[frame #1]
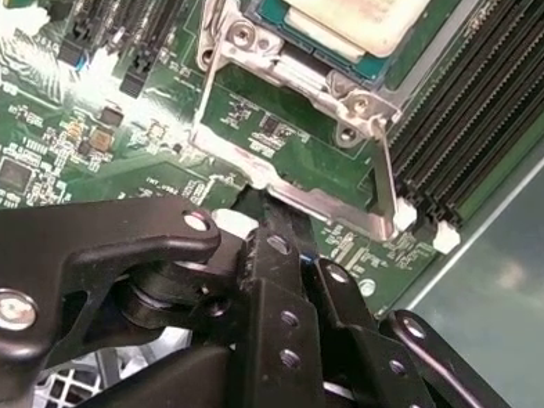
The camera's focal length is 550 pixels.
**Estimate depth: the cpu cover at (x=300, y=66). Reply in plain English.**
The estimated depth of the cpu cover at (x=300, y=66) from the camera is 18.4cm.

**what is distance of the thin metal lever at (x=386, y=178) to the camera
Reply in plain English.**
The camera sees the thin metal lever at (x=386, y=178) at a depth of 20.0cm.

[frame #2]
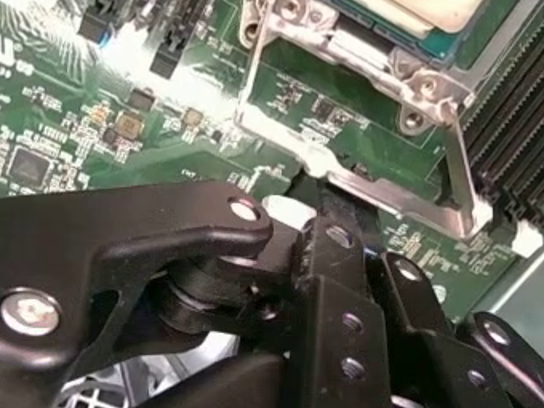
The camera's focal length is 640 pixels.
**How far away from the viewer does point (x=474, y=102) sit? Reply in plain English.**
Point (x=474, y=102) lies at roughly 19.4cm from the camera.

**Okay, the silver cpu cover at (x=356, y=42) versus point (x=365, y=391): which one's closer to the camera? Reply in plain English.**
Measured from the camera, the closer of the silver cpu cover at (x=356, y=42) and point (x=365, y=391) is point (x=365, y=391).

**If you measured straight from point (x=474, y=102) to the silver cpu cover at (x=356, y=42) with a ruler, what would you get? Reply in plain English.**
A string stretched from point (x=474, y=102) to the silver cpu cover at (x=356, y=42) would measure 4.3cm.

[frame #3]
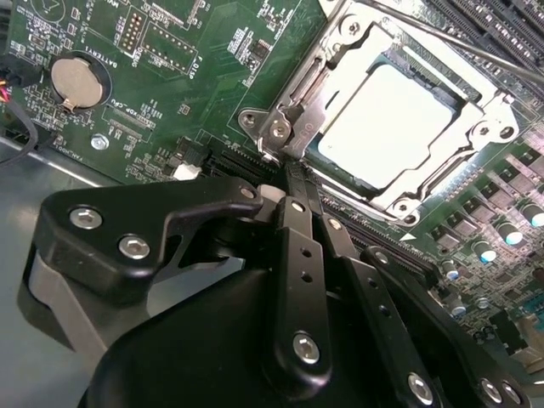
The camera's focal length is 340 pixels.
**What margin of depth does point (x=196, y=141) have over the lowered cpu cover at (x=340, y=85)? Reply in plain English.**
The extra depth of point (x=196, y=141) over the lowered cpu cover at (x=340, y=85) is 2.4cm.

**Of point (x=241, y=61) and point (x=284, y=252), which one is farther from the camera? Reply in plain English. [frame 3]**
Comparing how far point (x=284, y=252) and point (x=241, y=61) are from the camera, the farther is point (x=241, y=61).

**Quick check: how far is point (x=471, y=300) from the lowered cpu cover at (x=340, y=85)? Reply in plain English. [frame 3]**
A straight line from point (x=471, y=300) to the lowered cpu cover at (x=340, y=85) would be 16.0cm long.

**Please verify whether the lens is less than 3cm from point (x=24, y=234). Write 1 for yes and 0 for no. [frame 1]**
0

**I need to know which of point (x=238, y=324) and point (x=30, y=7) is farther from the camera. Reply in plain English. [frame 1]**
Depth comparison of point (x=238, y=324) and point (x=30, y=7): the farther is point (x=30, y=7).

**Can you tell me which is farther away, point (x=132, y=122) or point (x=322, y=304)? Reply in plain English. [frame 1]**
Between point (x=132, y=122) and point (x=322, y=304), the one lying at greater depth is point (x=132, y=122).

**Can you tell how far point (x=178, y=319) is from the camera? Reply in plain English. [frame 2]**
Relative to the camera, point (x=178, y=319) sits at a depth of 10.7cm.

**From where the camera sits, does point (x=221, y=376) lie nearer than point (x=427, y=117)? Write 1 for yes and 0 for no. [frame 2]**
1

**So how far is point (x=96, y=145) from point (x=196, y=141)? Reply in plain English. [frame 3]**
A string stretched from point (x=96, y=145) to point (x=196, y=141) would measure 4.6cm.

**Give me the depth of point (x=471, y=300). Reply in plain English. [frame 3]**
The image puts point (x=471, y=300) at a depth of 20.3cm.

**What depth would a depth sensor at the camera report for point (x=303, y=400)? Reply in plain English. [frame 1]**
Point (x=303, y=400) appears at a camera distance of 7.4cm.

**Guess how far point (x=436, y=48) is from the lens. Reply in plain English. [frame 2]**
The camera is separated from point (x=436, y=48) by 18.1cm.

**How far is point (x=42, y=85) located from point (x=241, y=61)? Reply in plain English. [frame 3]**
Taking depth into account, point (x=42, y=85) and point (x=241, y=61) are 8.5cm apart.

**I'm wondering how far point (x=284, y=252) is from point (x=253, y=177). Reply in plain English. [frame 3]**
A straight line from point (x=253, y=177) to point (x=284, y=252) would be 7.5cm long.

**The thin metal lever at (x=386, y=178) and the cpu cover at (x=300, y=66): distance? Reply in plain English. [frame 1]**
A string stretched from the thin metal lever at (x=386, y=178) to the cpu cover at (x=300, y=66) would measure 5.0cm.

